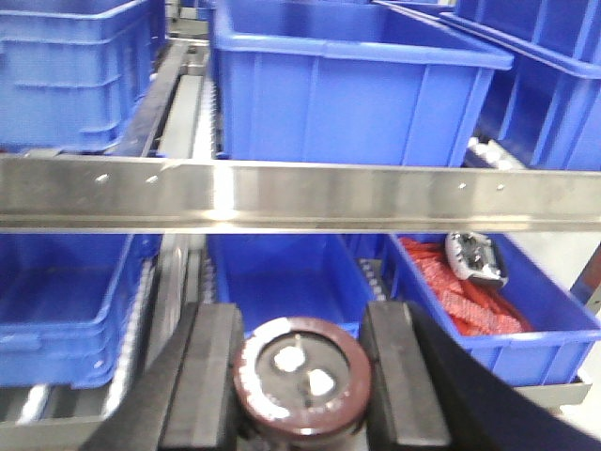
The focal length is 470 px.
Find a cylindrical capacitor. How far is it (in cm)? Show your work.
Pixel: (302, 377)
Endpoints: (235, 381), (371, 381)
Apparent span = 371 - 235 = 136 px
Real span ≈ 2.5 cm
Distance from the camera = focal length × real span / apparent span = 470 × 2.5 / 136 = 8.6 cm
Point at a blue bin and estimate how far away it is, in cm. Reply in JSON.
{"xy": [283, 272], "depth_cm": 124.4}
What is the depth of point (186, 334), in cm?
9.4
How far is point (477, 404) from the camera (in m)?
0.072
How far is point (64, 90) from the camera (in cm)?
56.7
